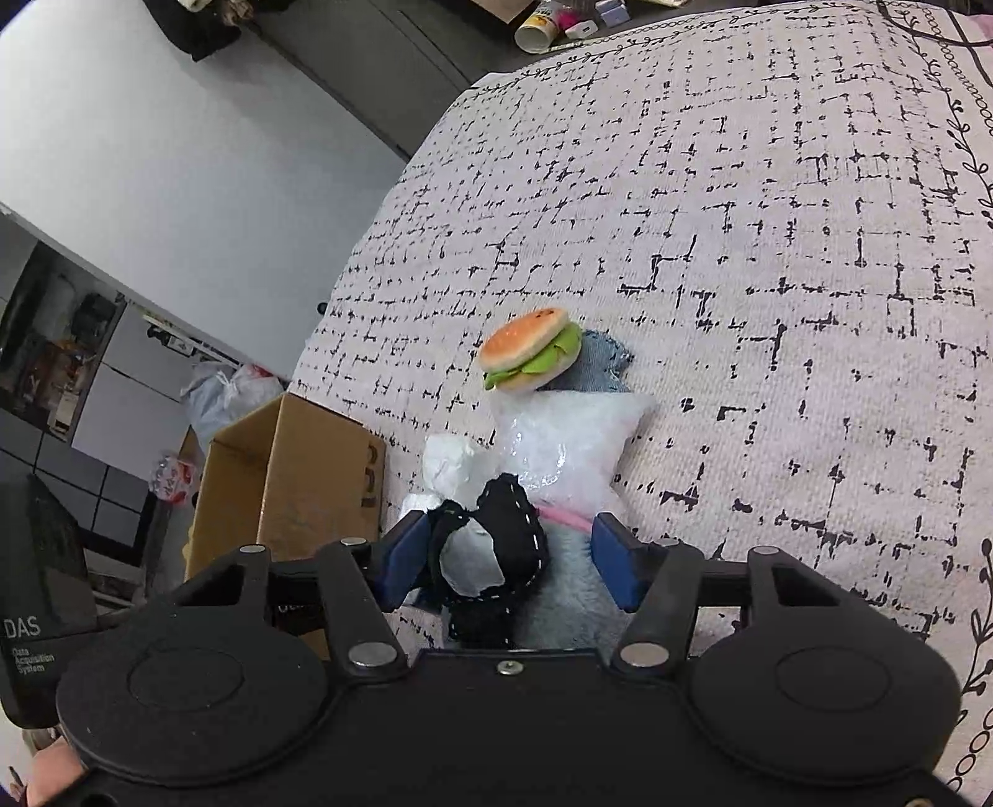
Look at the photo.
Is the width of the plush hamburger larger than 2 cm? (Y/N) Y
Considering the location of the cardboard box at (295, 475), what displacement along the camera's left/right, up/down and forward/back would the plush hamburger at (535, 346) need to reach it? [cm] left 15.1 cm, down 7.2 cm, forward 6.0 cm
